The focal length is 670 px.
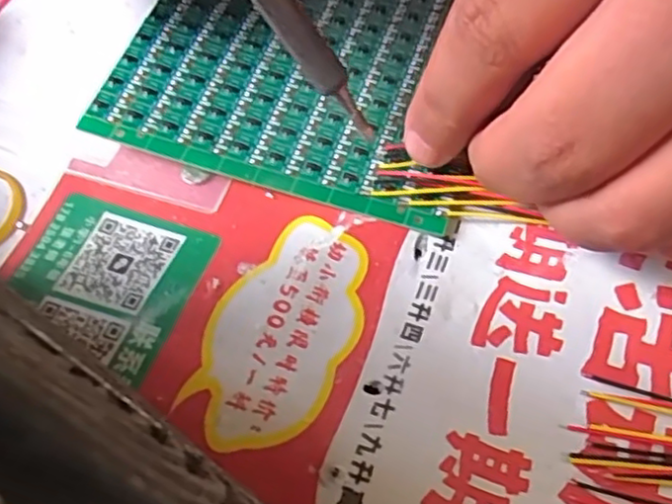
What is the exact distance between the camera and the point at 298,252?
16.5 centimetres

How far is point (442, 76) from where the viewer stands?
0.141 metres

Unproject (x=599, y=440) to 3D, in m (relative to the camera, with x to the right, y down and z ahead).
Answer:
(0.056, 0.040, 0.136)

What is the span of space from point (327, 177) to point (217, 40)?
5.6 centimetres

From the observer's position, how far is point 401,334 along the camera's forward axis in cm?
15.3

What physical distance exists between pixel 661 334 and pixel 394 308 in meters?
0.060

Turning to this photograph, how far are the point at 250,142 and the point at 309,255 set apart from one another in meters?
0.036

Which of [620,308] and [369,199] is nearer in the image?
[620,308]

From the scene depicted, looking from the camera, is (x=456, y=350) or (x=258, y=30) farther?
(x=258, y=30)

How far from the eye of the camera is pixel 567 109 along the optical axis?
115mm

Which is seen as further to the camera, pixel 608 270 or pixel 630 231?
pixel 608 270

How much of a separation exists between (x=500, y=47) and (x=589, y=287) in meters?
0.060

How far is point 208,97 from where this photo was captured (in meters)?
0.186

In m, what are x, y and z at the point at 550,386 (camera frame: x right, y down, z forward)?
(0.047, 0.030, 0.143)

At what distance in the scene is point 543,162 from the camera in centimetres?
12.1

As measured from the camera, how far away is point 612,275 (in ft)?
0.499

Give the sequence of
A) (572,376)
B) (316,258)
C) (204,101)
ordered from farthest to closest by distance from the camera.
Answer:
(204,101), (316,258), (572,376)

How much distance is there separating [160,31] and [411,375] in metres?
0.122

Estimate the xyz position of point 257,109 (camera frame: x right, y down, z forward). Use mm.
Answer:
(-21, -38, 183)

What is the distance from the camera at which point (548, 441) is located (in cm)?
13.5

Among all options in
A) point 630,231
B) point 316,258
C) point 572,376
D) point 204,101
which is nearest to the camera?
point 630,231

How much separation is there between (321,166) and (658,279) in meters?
0.087

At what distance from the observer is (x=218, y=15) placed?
0.200m
